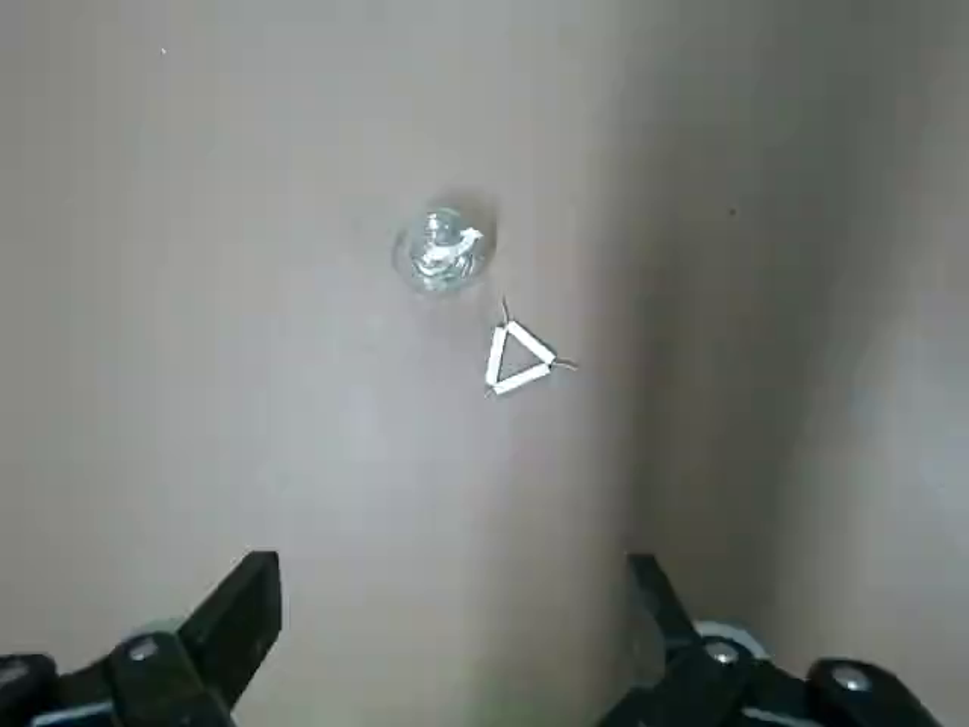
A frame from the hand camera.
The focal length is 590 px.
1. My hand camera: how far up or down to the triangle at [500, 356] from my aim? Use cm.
Target offset 1.2 centimetres up.
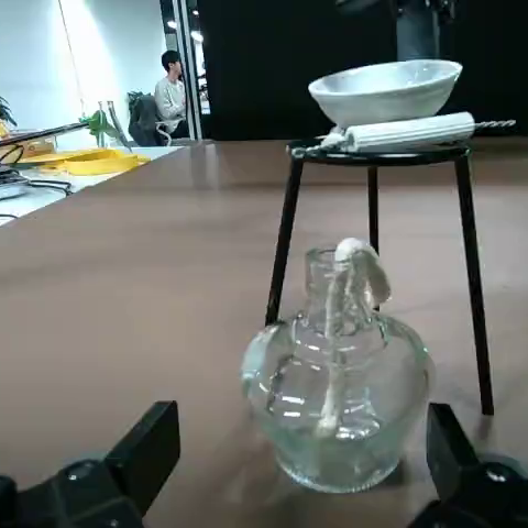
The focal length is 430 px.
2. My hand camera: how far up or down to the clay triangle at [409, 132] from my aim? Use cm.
Target offset 10.3 centimetres up.
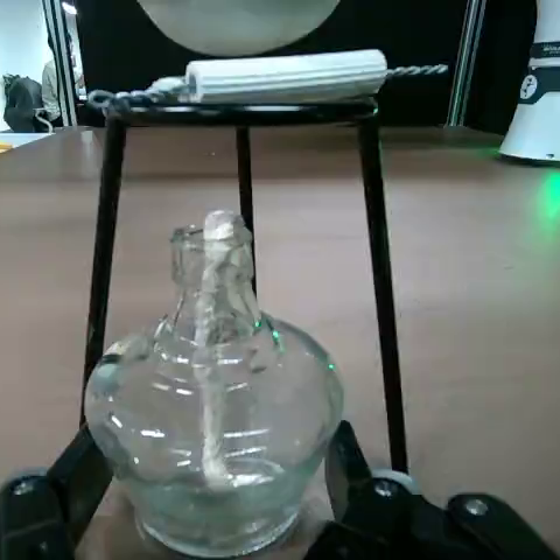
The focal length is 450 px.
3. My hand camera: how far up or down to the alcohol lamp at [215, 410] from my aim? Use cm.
Target offset 2.3 centimetres up.
